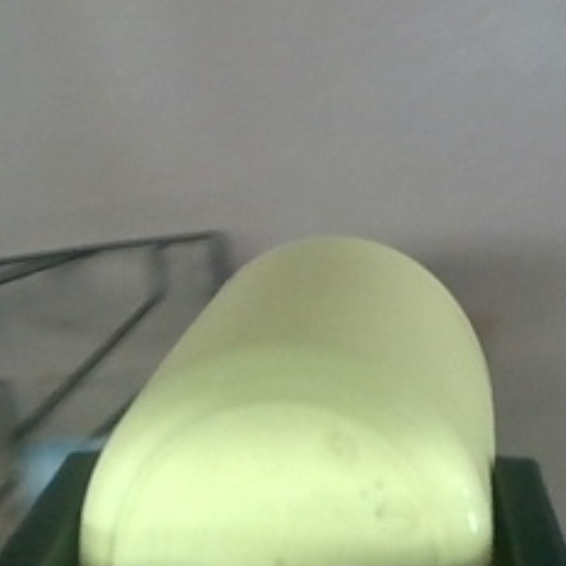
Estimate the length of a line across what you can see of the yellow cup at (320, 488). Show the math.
Physical size ≈ 5.4 cm
Endpoints: (89, 488), (488, 488)
Size in pixels = 488 - 89 = 399 px
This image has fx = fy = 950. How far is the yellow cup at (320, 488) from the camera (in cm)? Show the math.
Depth = focal length * physical size / size in pixels = 950 * 5.4 / 399 = 12.9 cm
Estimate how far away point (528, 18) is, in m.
0.375
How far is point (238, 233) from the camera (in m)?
0.391
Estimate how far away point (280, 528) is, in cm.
12.2
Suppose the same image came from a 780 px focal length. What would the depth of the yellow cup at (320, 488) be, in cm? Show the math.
Depth = focal length * physical size / size in pixels = 780 * 5.4 / 399 = 10.6 cm
